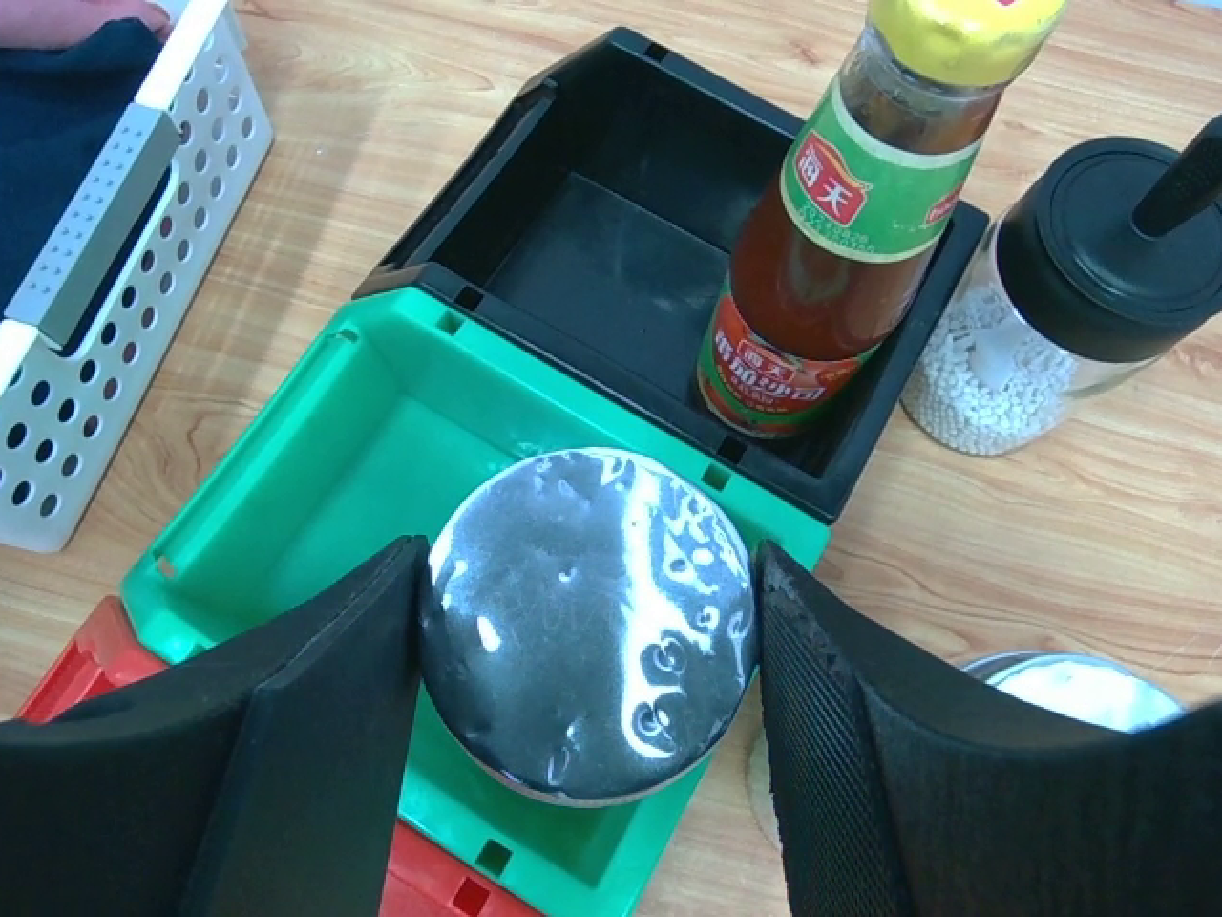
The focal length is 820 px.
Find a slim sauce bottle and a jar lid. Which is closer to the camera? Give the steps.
Slim sauce bottle: pixel (850, 218), depth: about 18.5 cm
Jar lid: pixel (1125, 237), depth: about 22.5 cm
Comparison: 18.5 < 22.5
Answer: slim sauce bottle
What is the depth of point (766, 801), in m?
0.28
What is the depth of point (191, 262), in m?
0.31
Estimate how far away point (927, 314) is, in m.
0.25
